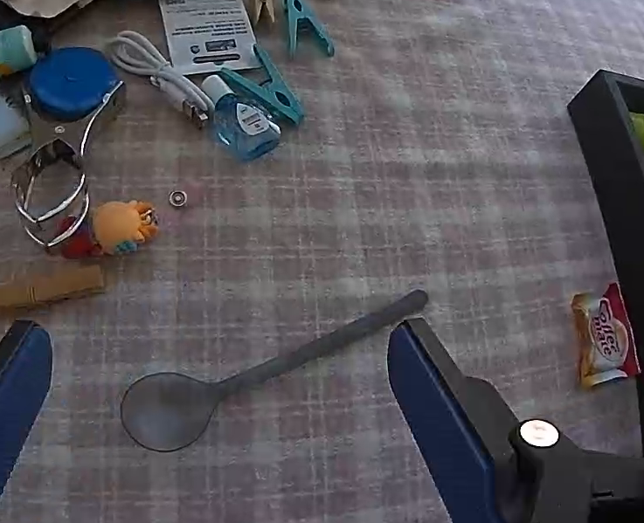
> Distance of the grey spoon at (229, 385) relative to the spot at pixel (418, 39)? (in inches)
10.5
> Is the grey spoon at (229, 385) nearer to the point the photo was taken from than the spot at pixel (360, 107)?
yes
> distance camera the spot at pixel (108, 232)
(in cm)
23.5
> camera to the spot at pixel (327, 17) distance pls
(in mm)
342
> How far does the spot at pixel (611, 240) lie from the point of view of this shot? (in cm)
34.3
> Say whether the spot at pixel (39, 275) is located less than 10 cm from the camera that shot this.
no
